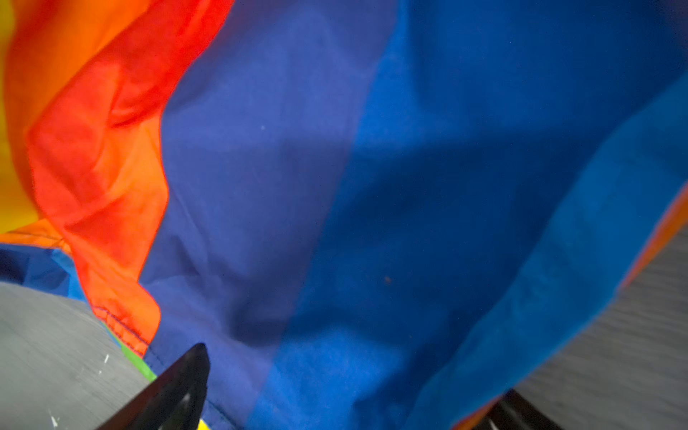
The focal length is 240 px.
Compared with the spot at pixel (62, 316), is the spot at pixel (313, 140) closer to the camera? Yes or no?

Yes

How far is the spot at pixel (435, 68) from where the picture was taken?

0.073 metres

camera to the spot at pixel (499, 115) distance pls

0.072 metres

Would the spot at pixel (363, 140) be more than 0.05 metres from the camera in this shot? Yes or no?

Yes

